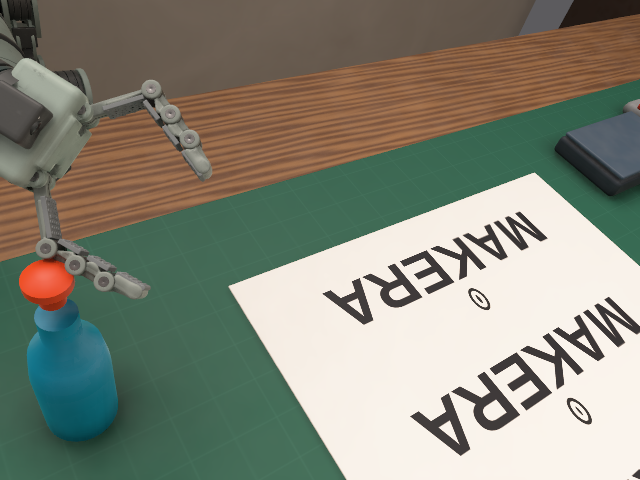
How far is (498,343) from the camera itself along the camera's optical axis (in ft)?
2.35

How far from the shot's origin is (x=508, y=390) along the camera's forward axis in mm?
672

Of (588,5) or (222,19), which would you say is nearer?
(222,19)

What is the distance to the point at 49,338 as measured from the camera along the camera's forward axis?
0.43 meters

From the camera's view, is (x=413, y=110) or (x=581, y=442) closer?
(x=581, y=442)

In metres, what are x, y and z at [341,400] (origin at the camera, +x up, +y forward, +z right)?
(-0.179, 0.620, 0.024)

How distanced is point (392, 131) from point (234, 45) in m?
1.22

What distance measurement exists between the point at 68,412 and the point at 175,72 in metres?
1.66

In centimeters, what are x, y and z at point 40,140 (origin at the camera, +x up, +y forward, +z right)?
(7.1, 39.7, -20.0)

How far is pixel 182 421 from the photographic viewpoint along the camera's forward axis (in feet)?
1.88

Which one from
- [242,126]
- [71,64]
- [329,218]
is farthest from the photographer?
[71,64]

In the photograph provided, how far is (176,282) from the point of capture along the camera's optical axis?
2.243 feet

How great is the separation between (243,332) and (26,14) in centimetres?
107.6

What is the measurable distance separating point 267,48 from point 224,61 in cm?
17.9

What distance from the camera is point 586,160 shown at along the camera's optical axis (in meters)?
0.99

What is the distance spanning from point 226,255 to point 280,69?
1.64 m

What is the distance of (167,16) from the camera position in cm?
178.4

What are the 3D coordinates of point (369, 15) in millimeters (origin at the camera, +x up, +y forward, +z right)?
(916, 2263, 202)

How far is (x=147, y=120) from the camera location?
0.88 meters

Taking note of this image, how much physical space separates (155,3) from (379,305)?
143.1cm

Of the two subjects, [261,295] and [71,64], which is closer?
[261,295]

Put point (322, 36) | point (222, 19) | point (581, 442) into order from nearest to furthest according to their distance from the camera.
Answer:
point (581, 442)
point (222, 19)
point (322, 36)

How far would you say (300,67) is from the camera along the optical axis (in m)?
2.26
